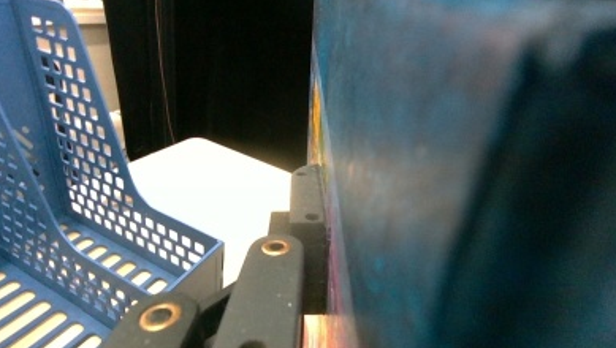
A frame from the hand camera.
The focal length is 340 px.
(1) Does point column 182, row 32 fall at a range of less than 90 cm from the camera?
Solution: no
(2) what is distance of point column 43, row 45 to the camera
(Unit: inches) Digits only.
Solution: 13.4
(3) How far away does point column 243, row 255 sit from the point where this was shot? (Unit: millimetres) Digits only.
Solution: 447
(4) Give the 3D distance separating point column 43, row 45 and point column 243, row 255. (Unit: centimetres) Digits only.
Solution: 31.9
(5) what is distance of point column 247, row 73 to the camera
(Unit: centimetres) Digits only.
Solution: 145.7
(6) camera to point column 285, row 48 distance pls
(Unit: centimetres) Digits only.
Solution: 131.0
